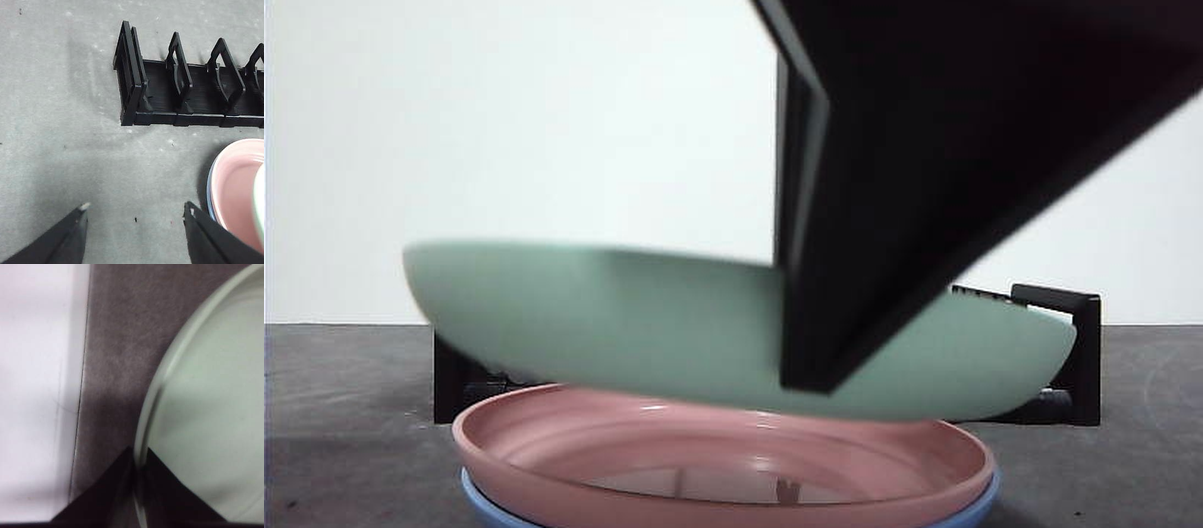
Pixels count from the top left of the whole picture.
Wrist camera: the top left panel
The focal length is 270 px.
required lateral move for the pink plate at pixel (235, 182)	right
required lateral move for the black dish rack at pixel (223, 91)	right
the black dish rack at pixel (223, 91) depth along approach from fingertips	33cm
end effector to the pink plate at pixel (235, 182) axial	23cm
